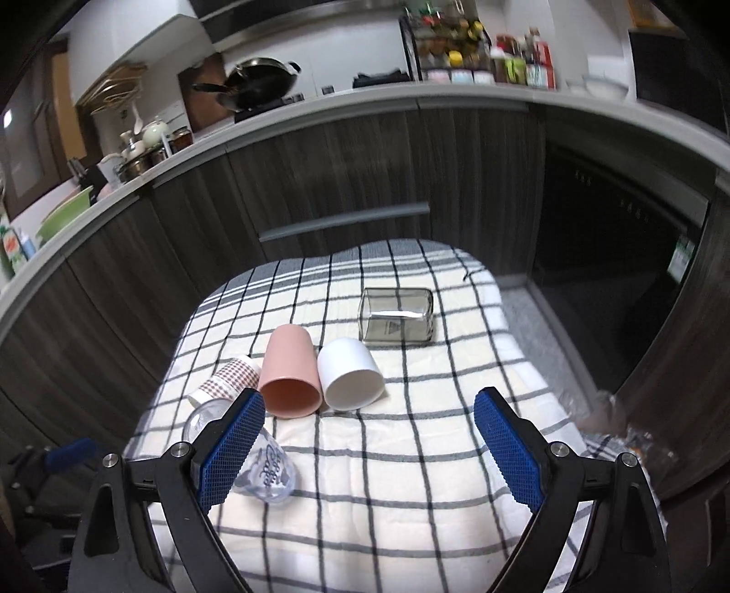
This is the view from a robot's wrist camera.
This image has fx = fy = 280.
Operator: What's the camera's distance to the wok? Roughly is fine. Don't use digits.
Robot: six hundred seventy-nine millimetres
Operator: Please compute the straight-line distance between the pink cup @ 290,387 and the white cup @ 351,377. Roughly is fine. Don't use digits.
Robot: eighty-eight millimetres
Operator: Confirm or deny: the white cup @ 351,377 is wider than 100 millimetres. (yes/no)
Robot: no
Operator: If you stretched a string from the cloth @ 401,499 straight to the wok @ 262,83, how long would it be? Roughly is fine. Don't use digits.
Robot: one thousand one hundred fifty-five millimetres
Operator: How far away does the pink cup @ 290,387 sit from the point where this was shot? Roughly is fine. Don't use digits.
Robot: three hundred nineteen millimetres
